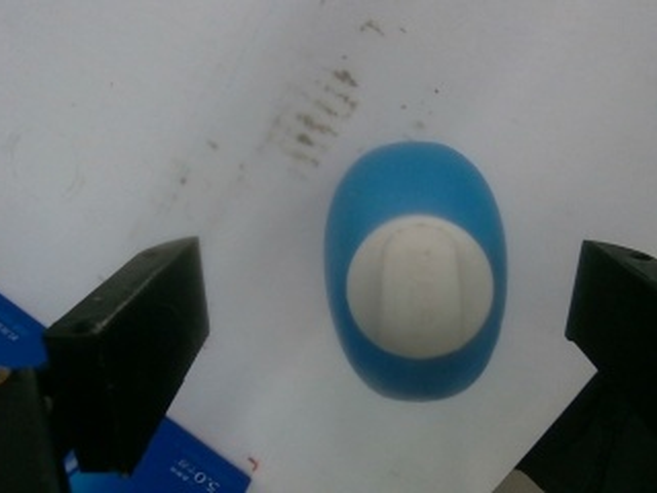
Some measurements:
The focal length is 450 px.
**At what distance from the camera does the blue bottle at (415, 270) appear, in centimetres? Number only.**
9.2

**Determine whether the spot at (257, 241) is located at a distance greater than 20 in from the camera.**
no

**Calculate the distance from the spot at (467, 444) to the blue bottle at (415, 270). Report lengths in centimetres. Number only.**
25.5

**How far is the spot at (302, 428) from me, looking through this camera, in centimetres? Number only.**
31.3

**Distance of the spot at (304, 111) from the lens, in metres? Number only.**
0.280

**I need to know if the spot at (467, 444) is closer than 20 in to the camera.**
yes

